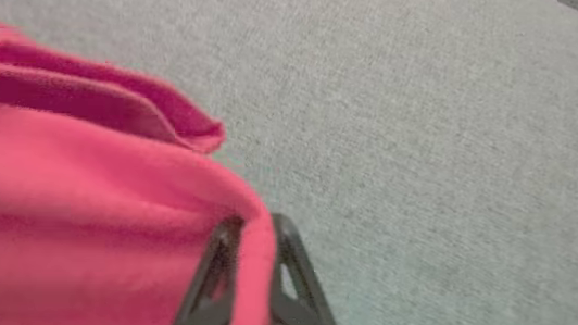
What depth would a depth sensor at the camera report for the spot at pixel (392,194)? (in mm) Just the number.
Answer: 217
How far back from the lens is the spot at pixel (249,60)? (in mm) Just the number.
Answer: 228
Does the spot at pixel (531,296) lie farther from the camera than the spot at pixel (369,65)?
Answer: No.
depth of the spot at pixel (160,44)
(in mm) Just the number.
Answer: 219
